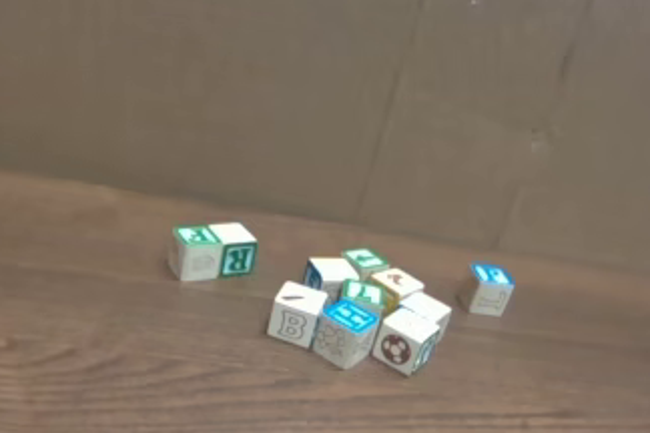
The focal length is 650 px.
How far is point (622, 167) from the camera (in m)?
0.626
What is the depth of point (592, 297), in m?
0.604
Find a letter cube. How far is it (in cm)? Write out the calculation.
Position in the image: (299, 299)
Edge pixels: (286, 339), (305, 286)
Size in pixels = sqrt((305 - 286)^2 + (339 - 286)^2) = 56 px
Real size: about 3.8 cm
Distance = focal length * real size / size in pixels = 650 * 3.8 / 56 = 44.1 cm
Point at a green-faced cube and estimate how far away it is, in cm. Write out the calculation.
Position in the image: (197, 245)
Edge pixels: (169, 252), (221, 252)
Size in pixels = 221 - 169 = 52 px
Real size: about 3.8 cm
Distance = focal length * real size / size in pixels = 650 * 3.8 / 52 = 47.5 cm
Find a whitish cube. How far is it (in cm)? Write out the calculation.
Position in the image: (486, 289)
Edge pixels: (476, 312), (498, 267)
Size in pixels = sqrt((498 - 476)^2 + (312 - 267)^2) = 50 px
Real size: about 4.0 cm
Distance = focal length * real size / size in pixels = 650 * 4.0 / 50 = 52.0 cm
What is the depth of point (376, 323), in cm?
43.2
